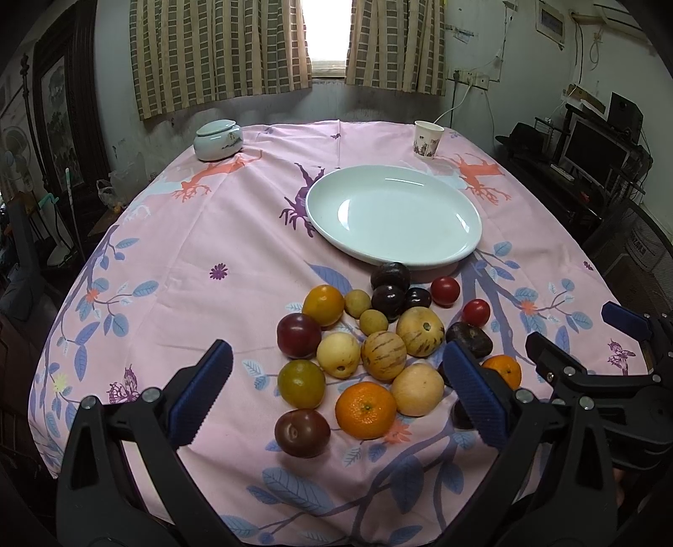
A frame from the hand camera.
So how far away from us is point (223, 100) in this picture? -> Approximately 1.004 meters.
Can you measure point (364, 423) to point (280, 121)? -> Approximately 1.306 meters.
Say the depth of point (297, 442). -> Approximately 0.145 meters.
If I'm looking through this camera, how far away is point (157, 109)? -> Approximately 0.891 meters.
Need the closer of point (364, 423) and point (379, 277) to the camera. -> Point (364, 423).
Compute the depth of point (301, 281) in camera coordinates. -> Approximately 0.291 meters.
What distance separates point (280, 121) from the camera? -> Approximately 1.120 meters.
